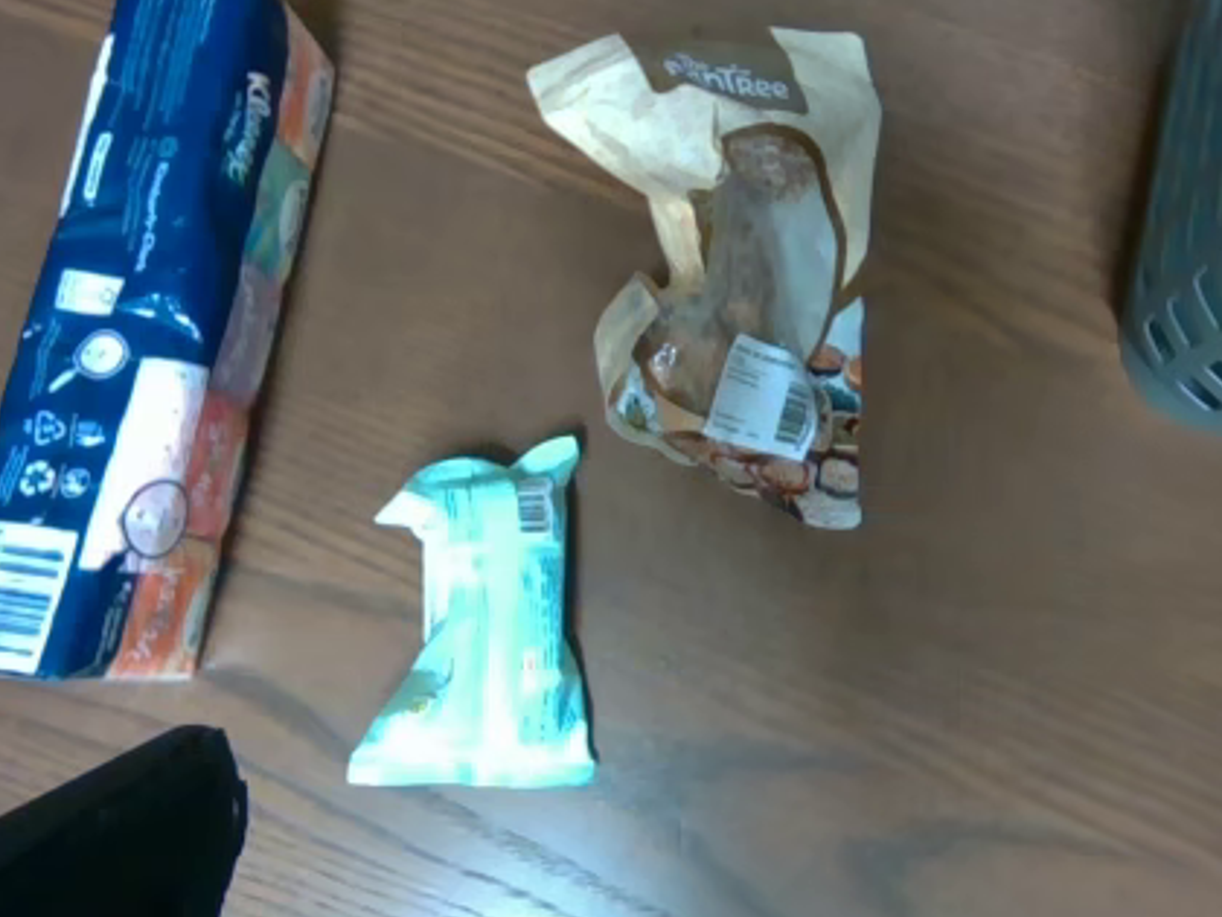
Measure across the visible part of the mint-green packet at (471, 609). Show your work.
True span ~ 11.8 cm
Edges: (471, 458), (471, 784)
Span in pixels = 784 - 458 = 326 px
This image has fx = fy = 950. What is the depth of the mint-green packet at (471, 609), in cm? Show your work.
Depth = focal length * true span / span in pixels = 950 * 11.8 / 326 = 34.4 cm
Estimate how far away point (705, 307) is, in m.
0.347
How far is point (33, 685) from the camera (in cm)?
36.4
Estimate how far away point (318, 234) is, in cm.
40.3
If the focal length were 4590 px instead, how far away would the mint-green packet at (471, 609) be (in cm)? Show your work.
Depth = focal length * true span / span in pixels = 4590 * 11.8 / 326 = 166.1 cm
